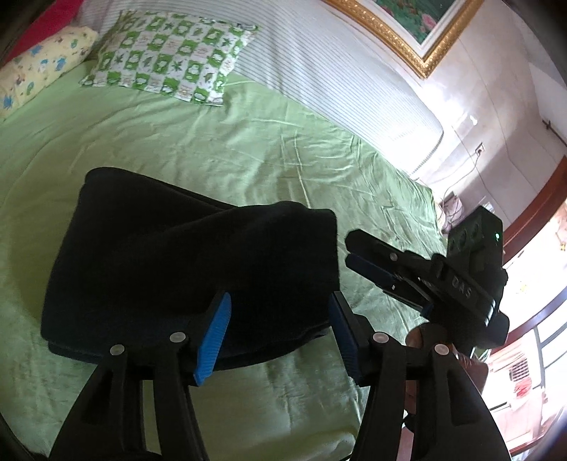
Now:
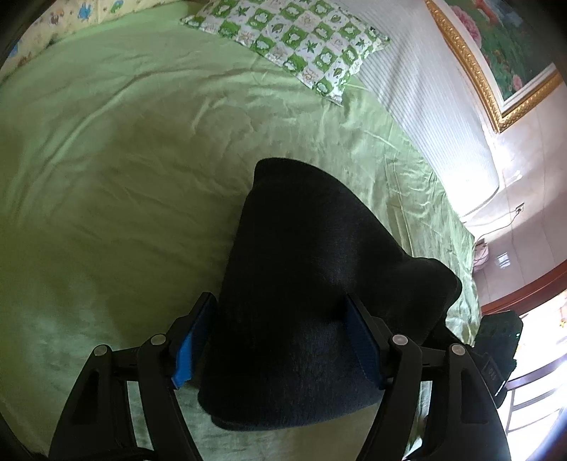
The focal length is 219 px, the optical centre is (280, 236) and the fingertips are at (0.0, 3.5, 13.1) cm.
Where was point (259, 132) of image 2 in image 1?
[118, 157]
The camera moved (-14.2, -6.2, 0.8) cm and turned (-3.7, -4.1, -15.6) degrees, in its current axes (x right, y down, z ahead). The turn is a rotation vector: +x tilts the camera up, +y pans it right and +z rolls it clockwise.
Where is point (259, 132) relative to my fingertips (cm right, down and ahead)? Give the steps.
Match in image 1: (118, 157)
Lens distortion: too large to triangulate
Depth by eye ≈ 22.0 cm
Right of the camera ≈ -2.2 cm
Down from the camera ≈ -11.4 cm
Offset = (right, down, depth) - fingertips = (-2.2, -11.4, 22.0) - (0.0, 3.5, 13.1) = (-2.2, -14.9, 8.9) cm
Would the fingertips close on that exact spot? no
